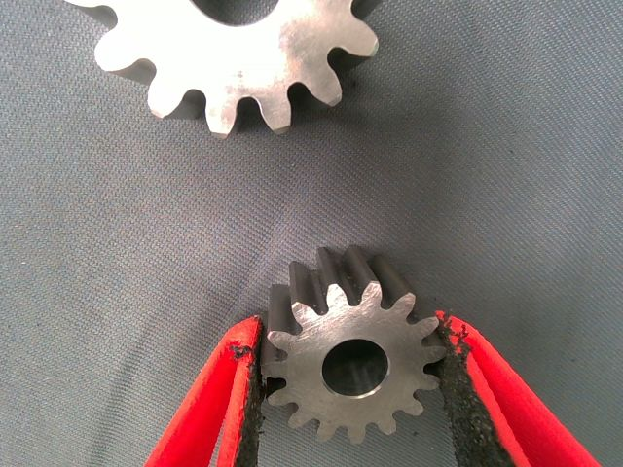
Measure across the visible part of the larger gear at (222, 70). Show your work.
True size ≈ 1.7 cm
Endpoints: (222, 24), (222, 134)
Apparent size = 134 − 24 = 110 px
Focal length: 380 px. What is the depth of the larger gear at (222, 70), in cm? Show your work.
Depth = focal length × true size / apparent size = 380 × 1.7 / 110 = 5.9 cm
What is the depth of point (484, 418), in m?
0.067
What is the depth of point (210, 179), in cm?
9.2
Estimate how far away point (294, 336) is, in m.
0.077
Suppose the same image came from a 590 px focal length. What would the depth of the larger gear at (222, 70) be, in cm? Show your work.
Depth = focal length × true size / apparent size = 590 × 1.7 / 110 = 9.1 cm
